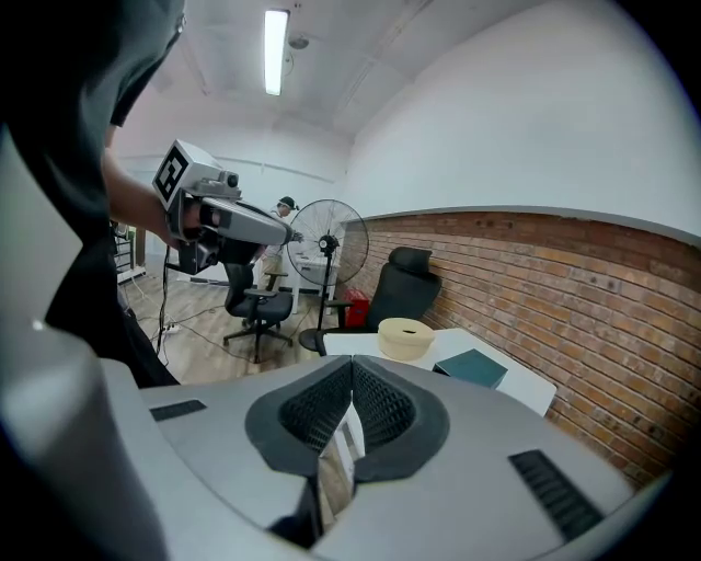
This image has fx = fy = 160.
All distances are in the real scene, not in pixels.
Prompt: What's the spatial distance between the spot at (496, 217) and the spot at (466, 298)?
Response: 51.1 centimeters

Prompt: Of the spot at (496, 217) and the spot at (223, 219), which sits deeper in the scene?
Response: the spot at (496, 217)

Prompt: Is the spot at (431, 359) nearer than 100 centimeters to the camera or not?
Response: yes

